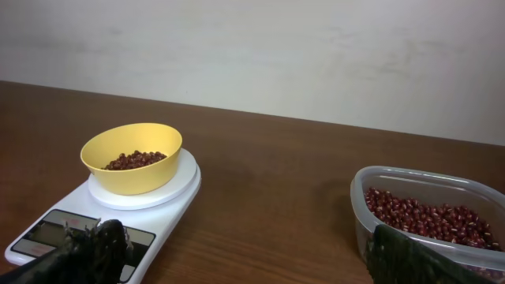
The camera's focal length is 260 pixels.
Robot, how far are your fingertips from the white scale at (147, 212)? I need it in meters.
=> Around 0.249 m to the white scale.
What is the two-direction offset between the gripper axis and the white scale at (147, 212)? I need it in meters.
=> The in-plane displacement from the gripper axis to the white scale at (147, 212) amounts to 0.124 m left and 0.133 m down.
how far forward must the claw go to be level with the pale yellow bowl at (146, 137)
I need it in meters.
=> Roughly 0.273 m.
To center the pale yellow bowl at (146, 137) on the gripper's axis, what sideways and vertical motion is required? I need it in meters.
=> The gripper should go 0.156 m left and 0.081 m down.
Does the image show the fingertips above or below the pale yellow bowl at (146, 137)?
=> In the image, the fingertips are below the pale yellow bowl at (146, 137).
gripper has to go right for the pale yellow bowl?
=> no
